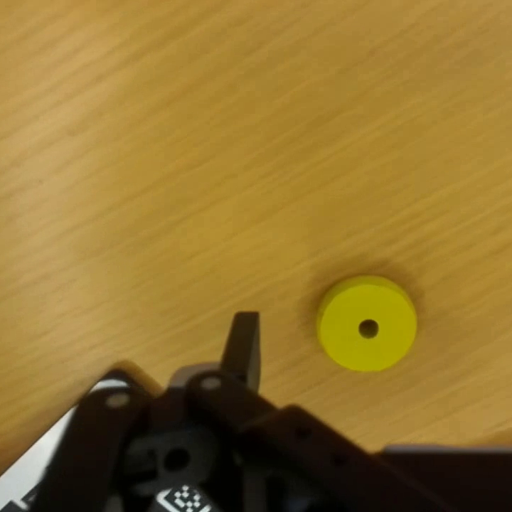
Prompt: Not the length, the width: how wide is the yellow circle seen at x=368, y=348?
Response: 36mm

